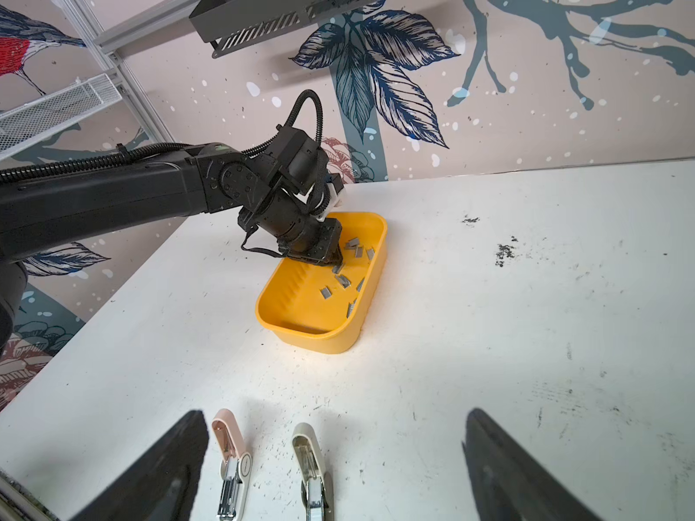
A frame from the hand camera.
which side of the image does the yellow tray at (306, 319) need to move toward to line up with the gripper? right
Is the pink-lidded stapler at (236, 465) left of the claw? yep
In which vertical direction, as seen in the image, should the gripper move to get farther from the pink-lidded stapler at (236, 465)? up
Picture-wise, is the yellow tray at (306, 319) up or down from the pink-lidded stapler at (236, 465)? up
